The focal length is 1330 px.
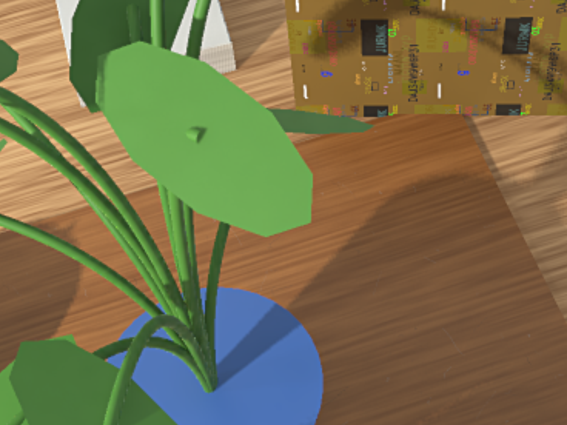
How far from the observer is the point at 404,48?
2.049ft

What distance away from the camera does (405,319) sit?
1.993 ft

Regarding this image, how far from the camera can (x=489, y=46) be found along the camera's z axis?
621 millimetres

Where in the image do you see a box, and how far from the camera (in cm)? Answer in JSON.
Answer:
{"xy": [464, 23], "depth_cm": 60.8}

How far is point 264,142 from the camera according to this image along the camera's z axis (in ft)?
1.12

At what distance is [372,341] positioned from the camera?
1.978 feet

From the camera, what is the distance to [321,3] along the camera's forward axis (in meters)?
0.60

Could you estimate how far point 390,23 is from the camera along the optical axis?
0.61 meters

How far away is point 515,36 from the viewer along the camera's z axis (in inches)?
24.16
